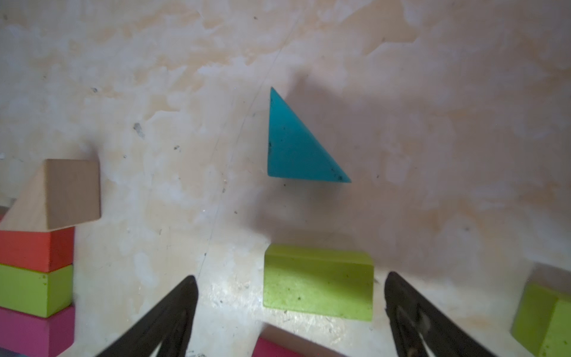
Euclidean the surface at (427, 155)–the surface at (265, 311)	133 mm
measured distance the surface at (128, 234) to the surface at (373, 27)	206 mm
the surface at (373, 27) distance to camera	117 mm
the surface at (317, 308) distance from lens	110 mm
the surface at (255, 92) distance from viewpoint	129 mm
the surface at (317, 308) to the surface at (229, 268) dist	61 mm
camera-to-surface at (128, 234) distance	144 mm
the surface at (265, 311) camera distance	130 mm
